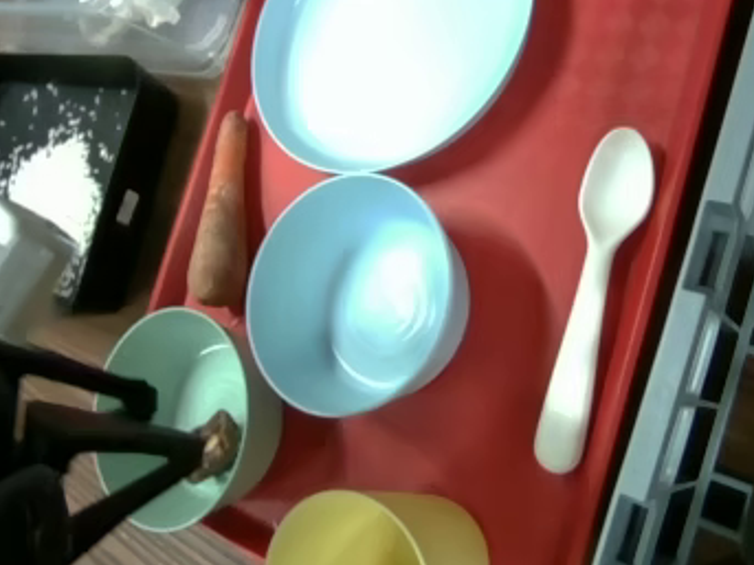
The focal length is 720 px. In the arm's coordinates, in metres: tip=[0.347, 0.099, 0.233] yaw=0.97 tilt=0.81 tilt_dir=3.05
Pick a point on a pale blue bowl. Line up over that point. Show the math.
Pale blue bowl: at (357, 286)
Where the gripper would land: (621, 461)
Error right in the picture ≈ -0.156 m
Error up in the picture ≈ 0.086 m
Picture right, in the arm's axes = (cos(yaw), sin(yaw)) = (cos(0.97), sin(0.97)) = (0.565, 0.825)
Picture up, in the arm's axes = (-sin(yaw), cos(yaw)) = (-0.825, 0.565)
Move = error right × picture right + error up × picture up = -0.156 × (0.565, 0.825) + 0.086 × (-0.825, 0.565) = (-0.159, -0.080) m
New position = tip + move = (0.347, 0.099) + (-0.159, -0.080) = (0.188, 0.019) m
Distance to move = √((-0.159)² + (-0.080)²) = 0.178 m
Lined up before moving (within 0.02 m)? 0.178 ≥ 0.02, so no
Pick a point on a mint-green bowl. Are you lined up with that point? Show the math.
Mint-green bowl: at (176, 352)
Where the gripper would land: (621, 461)
Error right in the picture ≈ -0.266 m
Error up in the picture ≈ 0.053 m
Picture right, in the arm's axes = (cos(yaw), sin(yaw)) = (cos(0.97), sin(0.97)) = (0.565, 0.825)
Picture up, in the arm's axes = (-sin(yaw), cos(yaw)) = (-0.825, 0.565)
Move = error right × picture right + error up × picture up = -0.266 × (0.565, 0.825) + 0.053 × (-0.825, 0.565) = (-0.194, -0.190) m
New position = tip + move = (0.347, 0.099) + (-0.194, -0.190) = (0.153, -0.091) m
Distance to move = √((-0.194)² + (-0.190)²) = 0.272 m
Lined up (within 0.02 m)? 0.272 ≥ 0.02, so no
